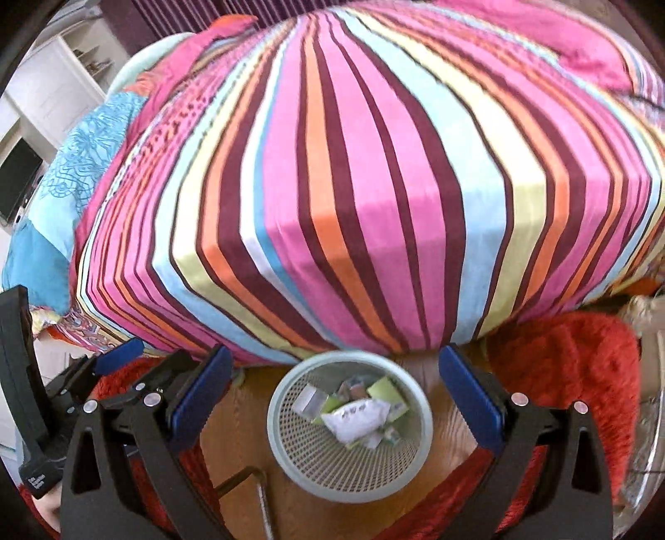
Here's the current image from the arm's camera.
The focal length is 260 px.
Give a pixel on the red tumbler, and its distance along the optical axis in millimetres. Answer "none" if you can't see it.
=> none
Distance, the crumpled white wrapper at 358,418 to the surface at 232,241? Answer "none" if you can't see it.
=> 352 millimetres
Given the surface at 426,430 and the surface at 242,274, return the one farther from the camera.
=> the surface at 426,430
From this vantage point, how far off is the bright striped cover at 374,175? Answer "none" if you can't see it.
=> 155 millimetres
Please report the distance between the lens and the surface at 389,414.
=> 423 millimetres
